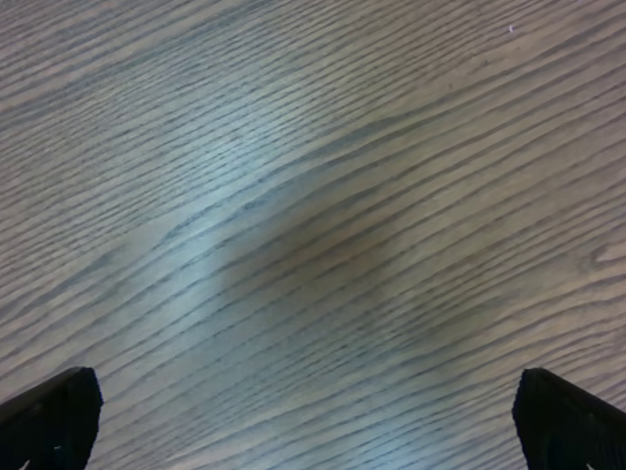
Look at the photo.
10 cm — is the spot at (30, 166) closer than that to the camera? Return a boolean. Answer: false
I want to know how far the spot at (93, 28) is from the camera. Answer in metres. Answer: It's about 0.223 m away.
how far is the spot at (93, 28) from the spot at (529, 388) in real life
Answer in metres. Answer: It's about 0.250 m.
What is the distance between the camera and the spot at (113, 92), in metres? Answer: Looks like 0.227 m.
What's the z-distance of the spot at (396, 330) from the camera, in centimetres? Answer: The camera is 25.0 cm from the spot at (396, 330).
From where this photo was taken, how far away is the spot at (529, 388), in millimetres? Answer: Roughly 90 mm from the viewpoint.
